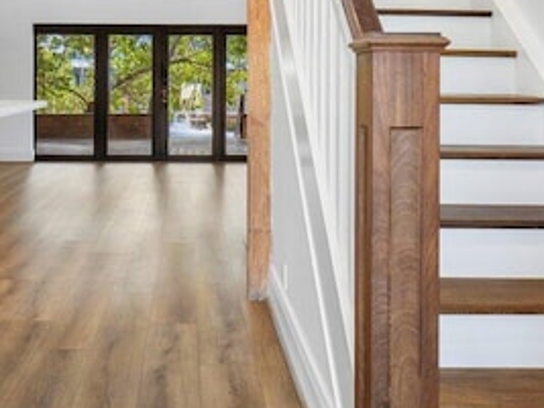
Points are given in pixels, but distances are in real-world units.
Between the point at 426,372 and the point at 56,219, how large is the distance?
440 centimetres

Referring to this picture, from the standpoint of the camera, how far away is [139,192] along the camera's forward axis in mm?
6797

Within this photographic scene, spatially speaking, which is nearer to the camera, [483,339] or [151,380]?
[483,339]

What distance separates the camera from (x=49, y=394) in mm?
2481

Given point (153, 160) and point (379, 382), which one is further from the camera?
point (153, 160)

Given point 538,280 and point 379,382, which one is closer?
point 379,382

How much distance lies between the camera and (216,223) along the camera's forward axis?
5420 mm

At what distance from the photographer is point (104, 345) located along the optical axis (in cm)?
293

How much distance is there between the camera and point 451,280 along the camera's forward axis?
220 centimetres

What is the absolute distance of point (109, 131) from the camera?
30.8 ft

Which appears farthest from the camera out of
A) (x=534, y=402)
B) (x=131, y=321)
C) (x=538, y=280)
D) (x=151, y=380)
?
(x=131, y=321)

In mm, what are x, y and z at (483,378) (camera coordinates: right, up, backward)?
(534, -436, -1954)

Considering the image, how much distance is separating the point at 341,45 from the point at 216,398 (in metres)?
1.35

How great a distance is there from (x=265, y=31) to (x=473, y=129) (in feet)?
4.09

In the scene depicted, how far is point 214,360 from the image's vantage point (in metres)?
2.85

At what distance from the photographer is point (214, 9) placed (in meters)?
9.20

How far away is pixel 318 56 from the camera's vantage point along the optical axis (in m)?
2.10

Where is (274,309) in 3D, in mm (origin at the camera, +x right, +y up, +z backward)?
(-2, -471, -3345)

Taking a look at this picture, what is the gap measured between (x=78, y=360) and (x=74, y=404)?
1.23ft

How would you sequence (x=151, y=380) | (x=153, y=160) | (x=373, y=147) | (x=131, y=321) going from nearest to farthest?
(x=373, y=147) → (x=151, y=380) → (x=131, y=321) → (x=153, y=160)

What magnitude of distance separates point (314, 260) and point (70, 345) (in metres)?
1.21

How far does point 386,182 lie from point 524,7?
1795mm

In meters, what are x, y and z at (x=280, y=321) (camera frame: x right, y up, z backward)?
(0.02, -0.49, -3.12)
